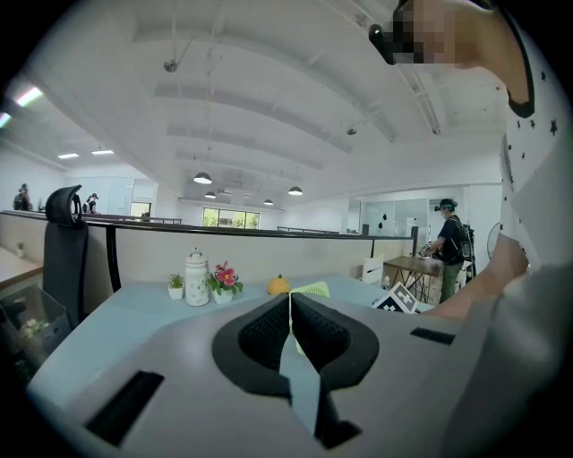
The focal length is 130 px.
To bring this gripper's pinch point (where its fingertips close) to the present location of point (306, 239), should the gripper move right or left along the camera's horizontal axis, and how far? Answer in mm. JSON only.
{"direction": "right", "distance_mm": 104}

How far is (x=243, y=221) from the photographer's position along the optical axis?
19.229 ft

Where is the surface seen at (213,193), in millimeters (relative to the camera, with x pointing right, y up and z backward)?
(-3259, 1490, -5413)

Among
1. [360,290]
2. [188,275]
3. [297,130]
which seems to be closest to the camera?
[188,275]

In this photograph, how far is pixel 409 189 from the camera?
2557mm

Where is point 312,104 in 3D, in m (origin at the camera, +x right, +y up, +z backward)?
(0.521, 2.650, -2.273)

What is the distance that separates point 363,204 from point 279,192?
392.7 cm

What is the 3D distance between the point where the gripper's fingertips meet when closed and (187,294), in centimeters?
46.0

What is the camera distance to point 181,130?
2695mm

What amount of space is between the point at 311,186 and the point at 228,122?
3994 mm

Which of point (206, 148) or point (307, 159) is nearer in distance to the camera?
point (206, 148)

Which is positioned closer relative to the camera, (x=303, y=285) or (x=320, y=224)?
(x=303, y=285)

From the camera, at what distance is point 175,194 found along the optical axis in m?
4.568

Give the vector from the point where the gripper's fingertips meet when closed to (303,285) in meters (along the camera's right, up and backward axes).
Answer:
(0.075, -0.247, -0.548)

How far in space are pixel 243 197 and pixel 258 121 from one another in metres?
3.554

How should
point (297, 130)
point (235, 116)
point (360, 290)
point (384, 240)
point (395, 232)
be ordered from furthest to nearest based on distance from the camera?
point (395, 232) > point (297, 130) > point (235, 116) > point (384, 240) > point (360, 290)

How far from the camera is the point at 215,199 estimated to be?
5696 mm

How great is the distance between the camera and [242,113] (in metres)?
2.543

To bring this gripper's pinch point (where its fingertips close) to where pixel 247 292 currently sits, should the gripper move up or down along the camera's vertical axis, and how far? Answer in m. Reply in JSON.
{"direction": "down", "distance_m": 0.226}

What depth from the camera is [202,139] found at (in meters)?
3.100

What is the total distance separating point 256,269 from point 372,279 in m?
0.979

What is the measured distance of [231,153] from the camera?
4.098 meters

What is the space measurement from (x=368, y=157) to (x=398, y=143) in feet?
3.257

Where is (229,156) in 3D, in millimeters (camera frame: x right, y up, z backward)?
(-2090, 2546, -4325)

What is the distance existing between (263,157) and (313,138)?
193.2 cm

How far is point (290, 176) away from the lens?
5.589 metres

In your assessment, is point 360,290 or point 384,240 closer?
point 360,290
